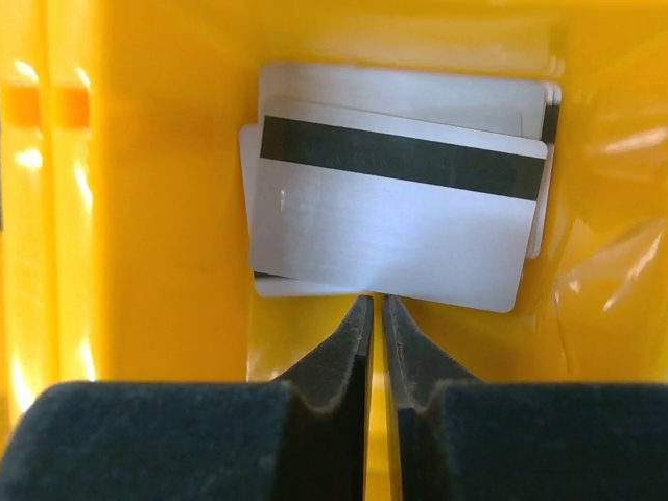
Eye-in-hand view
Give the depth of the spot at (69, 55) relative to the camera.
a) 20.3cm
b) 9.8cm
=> b)
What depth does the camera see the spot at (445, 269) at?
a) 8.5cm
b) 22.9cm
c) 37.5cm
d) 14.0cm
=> d)
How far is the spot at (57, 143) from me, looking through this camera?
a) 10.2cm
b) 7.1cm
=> a)
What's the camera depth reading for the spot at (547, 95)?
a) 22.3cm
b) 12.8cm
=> b)
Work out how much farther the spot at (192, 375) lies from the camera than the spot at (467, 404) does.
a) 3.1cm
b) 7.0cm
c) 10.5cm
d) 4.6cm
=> c)
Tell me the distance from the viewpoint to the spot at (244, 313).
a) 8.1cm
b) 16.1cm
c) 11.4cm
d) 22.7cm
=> b)
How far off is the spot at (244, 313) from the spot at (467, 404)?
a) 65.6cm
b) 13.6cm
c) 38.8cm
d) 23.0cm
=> b)
